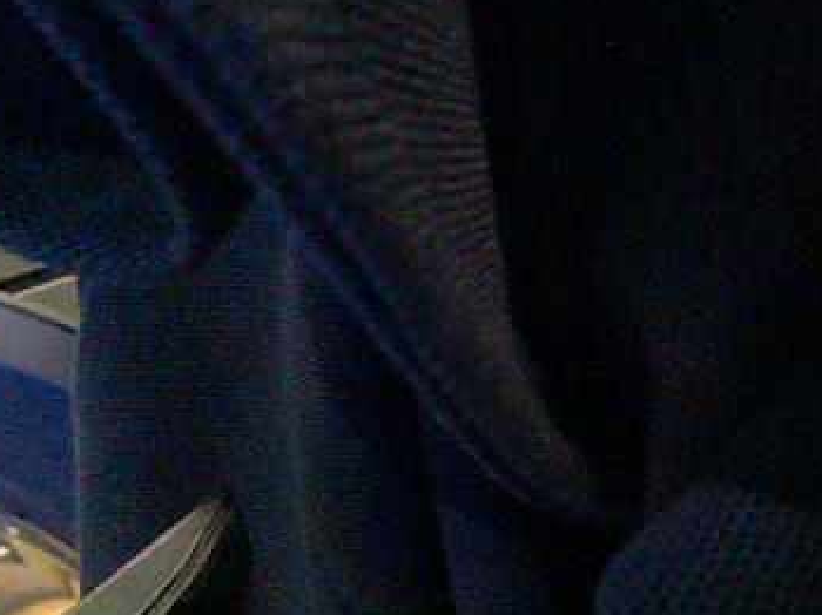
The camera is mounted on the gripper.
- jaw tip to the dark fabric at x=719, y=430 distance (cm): 2.7
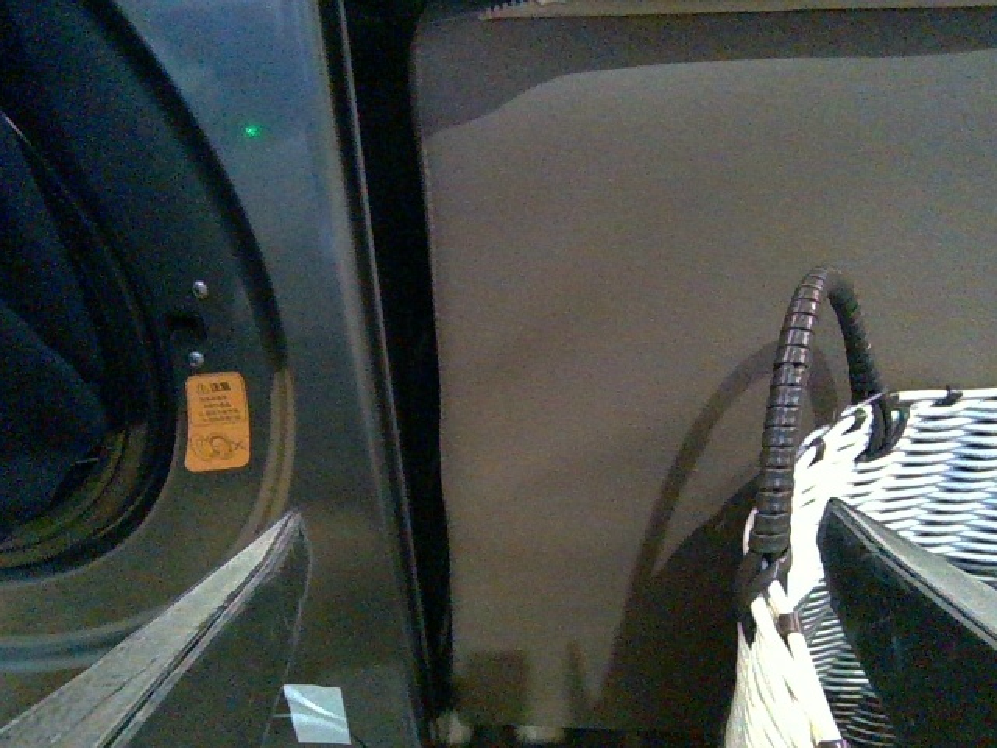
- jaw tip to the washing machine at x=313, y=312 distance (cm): 22.5
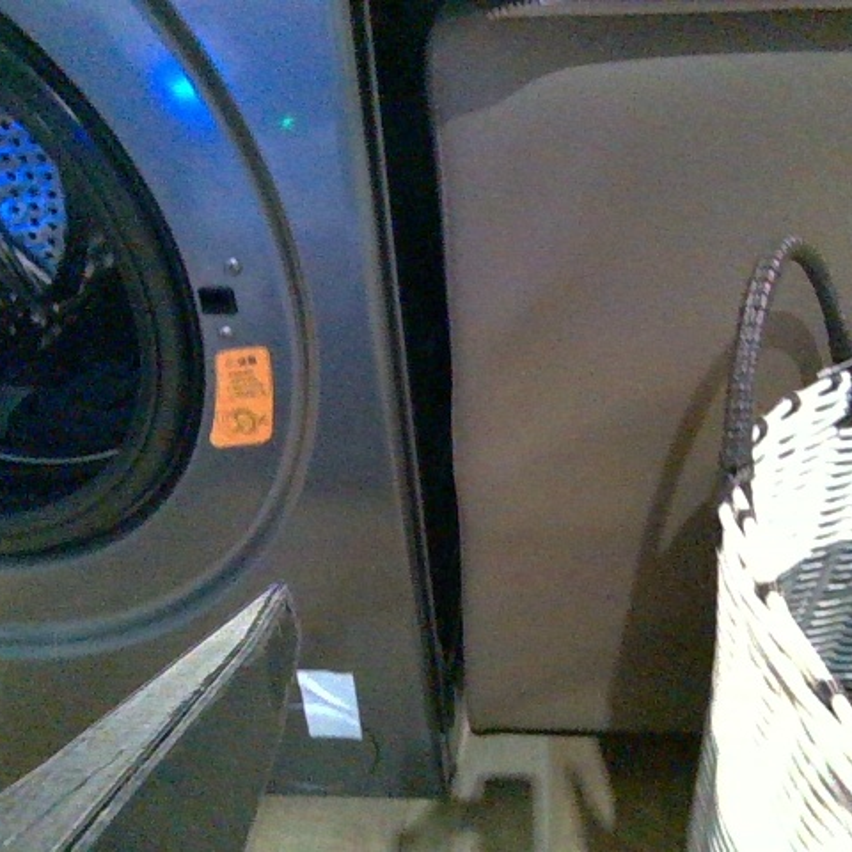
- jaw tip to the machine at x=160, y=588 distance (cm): 39.6
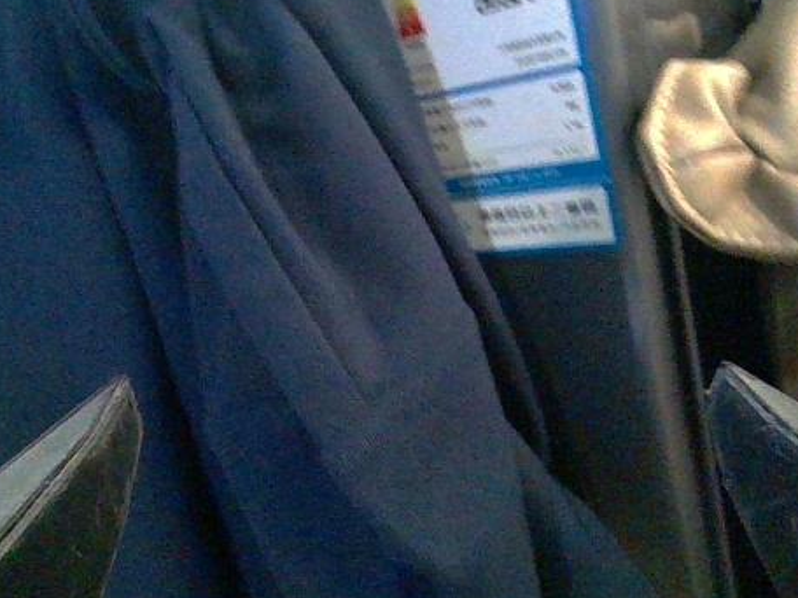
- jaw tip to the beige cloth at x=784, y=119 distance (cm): 16.3
